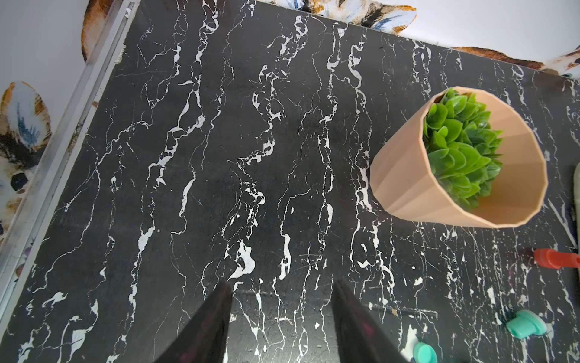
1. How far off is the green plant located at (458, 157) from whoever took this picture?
~18.5 cm
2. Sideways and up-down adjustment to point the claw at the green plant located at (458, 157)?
right: 16.0 cm, up: 1.9 cm
